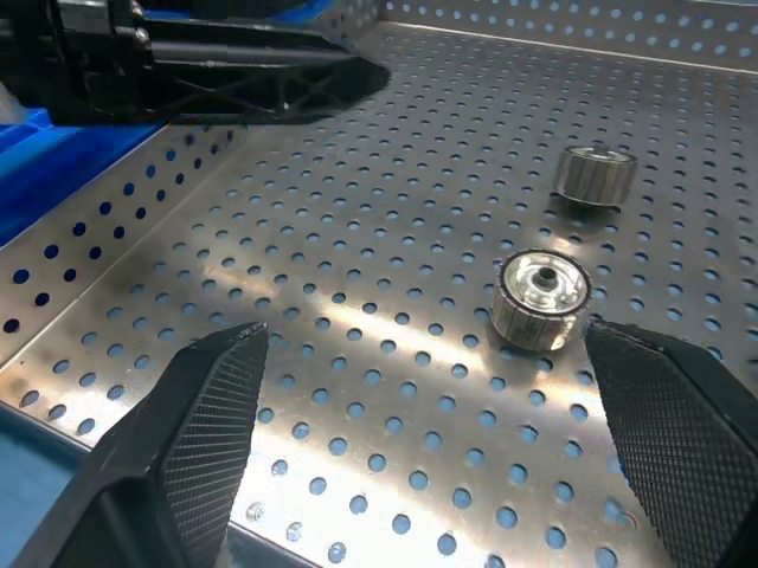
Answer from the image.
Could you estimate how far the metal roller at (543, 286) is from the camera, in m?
I'd say 0.189 meters.

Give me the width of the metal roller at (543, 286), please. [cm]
About 3.4 centimeters across.

